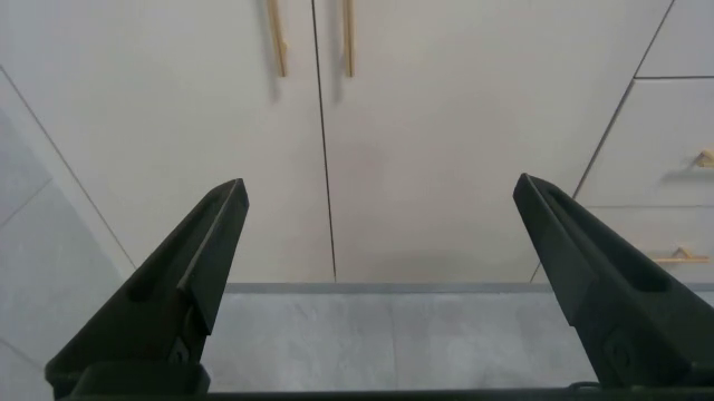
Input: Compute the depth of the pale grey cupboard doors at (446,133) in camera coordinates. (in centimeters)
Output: Approx. 46.1 cm
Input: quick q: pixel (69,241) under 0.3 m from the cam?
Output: No
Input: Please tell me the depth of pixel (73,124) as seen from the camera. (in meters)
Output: Approx. 0.473 m
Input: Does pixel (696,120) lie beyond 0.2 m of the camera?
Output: Yes
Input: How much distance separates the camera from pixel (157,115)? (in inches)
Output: Approx. 17.9 in
